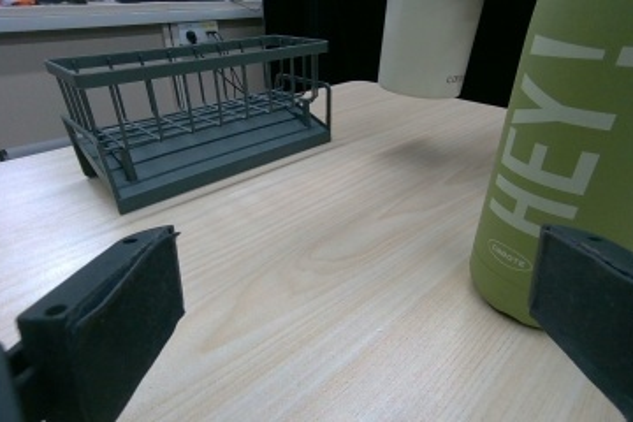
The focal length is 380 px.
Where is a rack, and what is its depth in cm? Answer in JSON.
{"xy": [190, 132], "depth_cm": 36.3}
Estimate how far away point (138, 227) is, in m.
0.276
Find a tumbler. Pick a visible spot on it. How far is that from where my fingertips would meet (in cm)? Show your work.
Where the fingertips would meet: at (357, 236), depth ≈ 11.4 cm
Tumbler: at (428, 44), depth ≈ 30.3 cm
Forward = object depth - fingertip depth = 30.3 - 11.4 = 18.9 cm
Right of the fingertips ≈ 7.3 cm
Down from the fingertips ≈ -14.0 cm
Distance = √(forward² + right² + down²) = √(18.9² + 7.3² + (-14.0)²) = 24.6 cm
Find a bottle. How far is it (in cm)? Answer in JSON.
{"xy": [575, 150], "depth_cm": 14.5}
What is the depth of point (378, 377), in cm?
16.8
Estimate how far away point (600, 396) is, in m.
0.159
